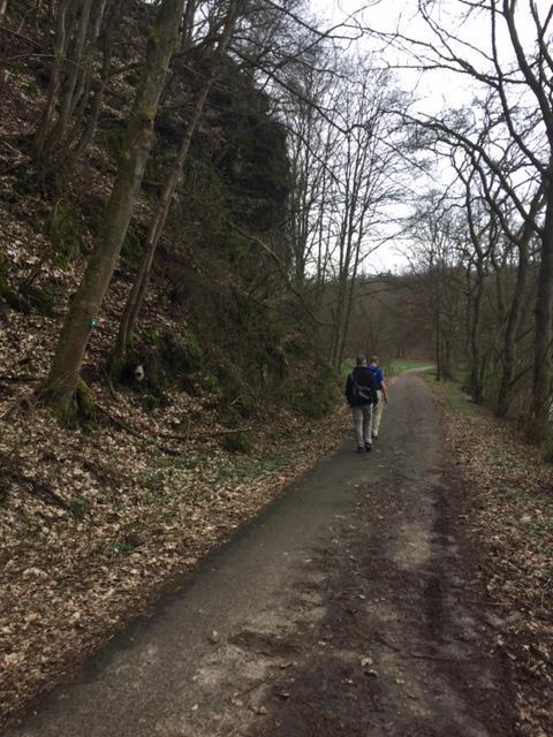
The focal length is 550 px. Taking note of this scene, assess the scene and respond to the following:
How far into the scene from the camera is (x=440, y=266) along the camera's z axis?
42.0 metres

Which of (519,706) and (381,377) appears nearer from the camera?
(519,706)

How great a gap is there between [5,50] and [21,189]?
368 centimetres

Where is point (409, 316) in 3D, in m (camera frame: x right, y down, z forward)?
(14.19, -5.59, 58.25)

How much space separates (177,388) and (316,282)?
17.5 meters

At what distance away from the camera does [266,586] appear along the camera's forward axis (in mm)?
5191

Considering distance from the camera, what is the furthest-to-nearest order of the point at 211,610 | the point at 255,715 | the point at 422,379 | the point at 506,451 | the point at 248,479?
the point at 422,379
the point at 506,451
the point at 248,479
the point at 211,610
the point at 255,715

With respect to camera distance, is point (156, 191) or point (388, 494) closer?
point (388, 494)

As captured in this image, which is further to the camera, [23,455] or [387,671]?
[23,455]

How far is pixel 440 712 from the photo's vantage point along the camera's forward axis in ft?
11.2

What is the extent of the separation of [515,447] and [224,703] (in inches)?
457

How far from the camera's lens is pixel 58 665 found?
3861mm

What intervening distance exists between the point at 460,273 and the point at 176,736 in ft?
129

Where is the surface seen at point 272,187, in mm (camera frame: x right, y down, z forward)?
(-158, -7100, 21375)

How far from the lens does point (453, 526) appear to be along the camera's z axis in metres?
7.09

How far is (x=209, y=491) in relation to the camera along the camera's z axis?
27.3 ft

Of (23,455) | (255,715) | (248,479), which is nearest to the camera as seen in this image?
(255,715)

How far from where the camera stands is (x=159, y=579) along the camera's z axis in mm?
5359

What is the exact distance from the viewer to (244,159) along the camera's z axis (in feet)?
68.0

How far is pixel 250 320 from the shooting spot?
53.2 ft

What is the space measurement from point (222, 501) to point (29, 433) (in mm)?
2811

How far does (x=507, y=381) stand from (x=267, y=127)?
13.1 metres

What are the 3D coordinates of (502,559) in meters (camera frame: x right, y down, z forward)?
(2.47, 2.08, 5.96)
